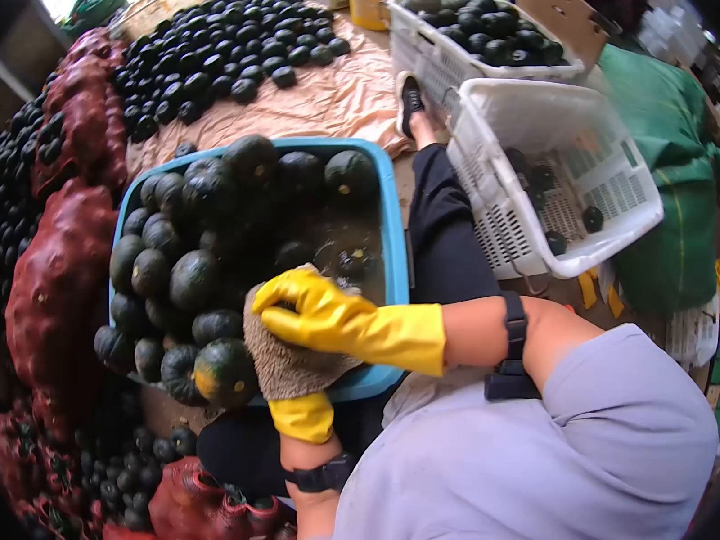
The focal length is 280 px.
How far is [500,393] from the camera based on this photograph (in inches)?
10.11

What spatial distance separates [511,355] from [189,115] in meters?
1.200

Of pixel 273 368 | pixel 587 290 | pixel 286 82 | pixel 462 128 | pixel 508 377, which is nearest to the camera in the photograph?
pixel 508 377

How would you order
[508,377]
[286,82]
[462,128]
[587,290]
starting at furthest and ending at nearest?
1. [286,82]
2. [587,290]
3. [462,128]
4. [508,377]

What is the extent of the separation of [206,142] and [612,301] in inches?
64.60

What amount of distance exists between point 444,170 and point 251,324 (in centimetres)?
56.8

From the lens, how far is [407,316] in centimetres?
29.6

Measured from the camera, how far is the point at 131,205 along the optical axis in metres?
0.439

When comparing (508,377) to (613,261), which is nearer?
(508,377)

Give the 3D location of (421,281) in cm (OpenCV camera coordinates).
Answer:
(12.2, 2.3, 54.0)

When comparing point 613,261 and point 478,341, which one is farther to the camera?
point 613,261

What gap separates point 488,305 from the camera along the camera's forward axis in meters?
0.279

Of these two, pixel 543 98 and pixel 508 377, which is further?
pixel 543 98

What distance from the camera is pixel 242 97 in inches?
32.16

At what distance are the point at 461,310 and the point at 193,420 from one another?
2.650 feet

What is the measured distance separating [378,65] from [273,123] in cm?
46.7

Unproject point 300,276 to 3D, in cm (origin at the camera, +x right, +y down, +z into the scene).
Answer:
(-6.8, 0.8, 31.3)

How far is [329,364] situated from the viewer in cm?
38.6

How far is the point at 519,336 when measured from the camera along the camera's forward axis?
26.1cm

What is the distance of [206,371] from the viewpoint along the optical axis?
294 mm

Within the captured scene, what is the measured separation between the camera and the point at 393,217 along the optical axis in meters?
0.448

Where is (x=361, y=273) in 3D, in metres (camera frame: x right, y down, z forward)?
(0.003, 0.006, 0.517)

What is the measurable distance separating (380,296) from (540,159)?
84.2cm
